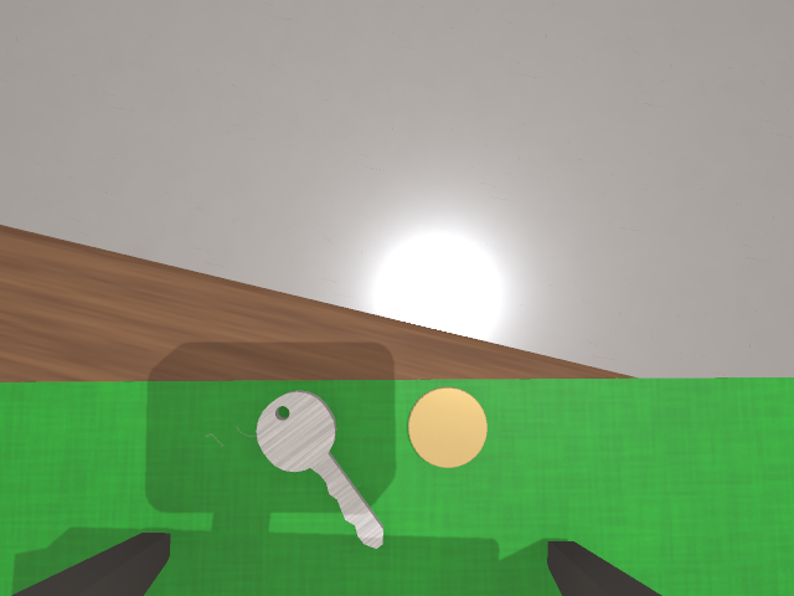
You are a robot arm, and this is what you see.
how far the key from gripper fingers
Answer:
Around 30 mm to the key.
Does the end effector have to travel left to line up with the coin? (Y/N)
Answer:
N.
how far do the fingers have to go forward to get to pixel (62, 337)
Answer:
It's 7 mm.
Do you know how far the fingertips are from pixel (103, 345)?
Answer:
Around 94 mm to pixel (103, 345).
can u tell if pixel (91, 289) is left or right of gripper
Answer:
Pixel (91, 289)? left.
